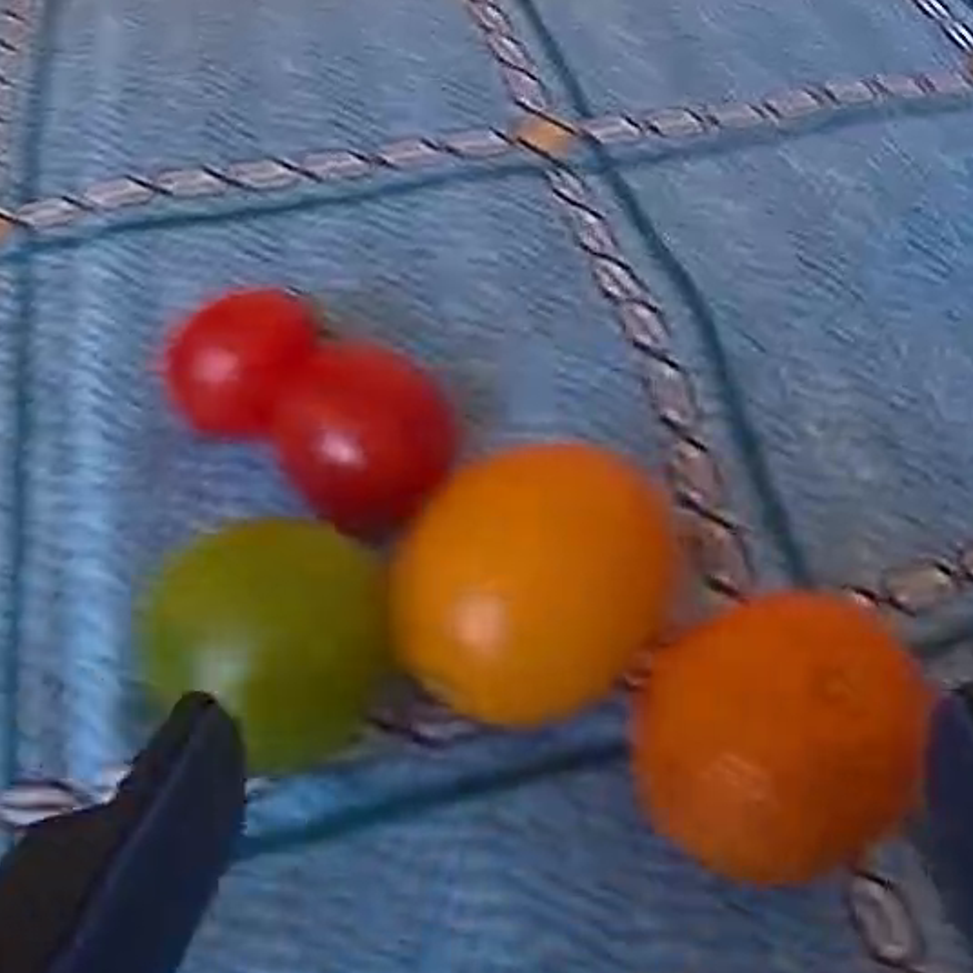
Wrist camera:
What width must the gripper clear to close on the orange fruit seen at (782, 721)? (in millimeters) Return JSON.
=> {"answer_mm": 40}
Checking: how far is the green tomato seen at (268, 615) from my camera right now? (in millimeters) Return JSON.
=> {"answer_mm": 135}
